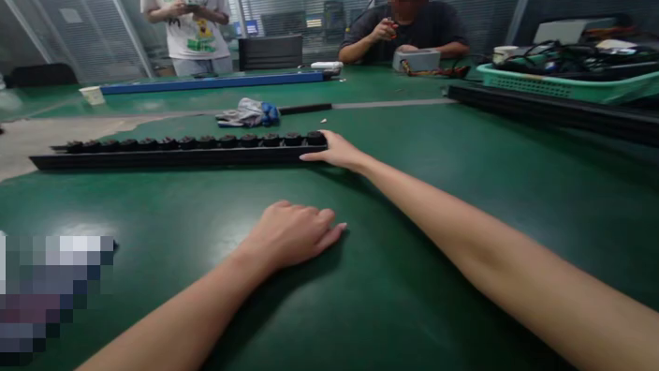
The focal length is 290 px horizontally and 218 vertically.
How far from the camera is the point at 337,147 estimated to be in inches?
18.64

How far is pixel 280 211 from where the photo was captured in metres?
0.34

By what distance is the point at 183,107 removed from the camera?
933mm

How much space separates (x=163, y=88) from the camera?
43.06 inches

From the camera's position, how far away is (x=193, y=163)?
21.01 inches

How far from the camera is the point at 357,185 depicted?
18.78 inches

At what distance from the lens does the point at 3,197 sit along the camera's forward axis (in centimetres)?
46.1

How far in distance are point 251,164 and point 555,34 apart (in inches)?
50.51

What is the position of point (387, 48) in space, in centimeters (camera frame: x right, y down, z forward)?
(29.9, -93.8, 146.7)

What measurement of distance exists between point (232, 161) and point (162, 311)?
36.1 cm

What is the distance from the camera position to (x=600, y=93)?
0.66m

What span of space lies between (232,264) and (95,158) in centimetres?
50.4

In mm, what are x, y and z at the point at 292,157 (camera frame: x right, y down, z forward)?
(-71, -69, 534)

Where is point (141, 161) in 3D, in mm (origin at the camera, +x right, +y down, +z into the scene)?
(-380, -63, 540)

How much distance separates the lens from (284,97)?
0.97 metres
